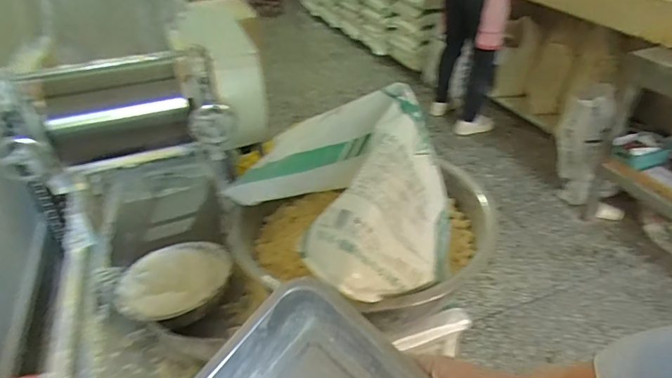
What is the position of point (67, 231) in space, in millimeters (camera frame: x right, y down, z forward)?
(-648, 103, 1112)

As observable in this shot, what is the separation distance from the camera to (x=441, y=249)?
0.883m

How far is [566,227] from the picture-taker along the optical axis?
79.28 inches

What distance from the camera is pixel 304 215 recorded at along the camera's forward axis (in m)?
1.029

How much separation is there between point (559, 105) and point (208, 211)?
1970 mm

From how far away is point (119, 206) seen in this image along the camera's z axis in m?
1.289

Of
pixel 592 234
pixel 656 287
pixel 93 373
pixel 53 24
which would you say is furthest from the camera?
pixel 592 234

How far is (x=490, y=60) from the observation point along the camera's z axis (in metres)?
2.727

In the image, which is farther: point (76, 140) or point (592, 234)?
point (592, 234)

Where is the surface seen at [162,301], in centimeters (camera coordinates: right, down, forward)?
(-35.5, 23.0, 94.4)

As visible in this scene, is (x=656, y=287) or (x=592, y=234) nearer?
(x=656, y=287)

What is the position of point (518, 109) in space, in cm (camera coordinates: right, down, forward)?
(107.3, -46.9, 270.8)

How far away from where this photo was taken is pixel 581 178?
201.2 centimetres

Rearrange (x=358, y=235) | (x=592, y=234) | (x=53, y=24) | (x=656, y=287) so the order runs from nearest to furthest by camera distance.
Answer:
(x=358, y=235), (x=53, y=24), (x=656, y=287), (x=592, y=234)

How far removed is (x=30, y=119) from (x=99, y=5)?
0.499 meters

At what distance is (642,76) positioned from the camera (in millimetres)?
1518

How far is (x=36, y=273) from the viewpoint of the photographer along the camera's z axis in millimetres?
1519

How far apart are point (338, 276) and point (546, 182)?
1.817m

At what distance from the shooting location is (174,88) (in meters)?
0.947

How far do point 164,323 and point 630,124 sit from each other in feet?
6.814

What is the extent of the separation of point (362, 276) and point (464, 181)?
1.569m

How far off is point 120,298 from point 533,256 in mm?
1515

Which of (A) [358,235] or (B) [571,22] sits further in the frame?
(B) [571,22]
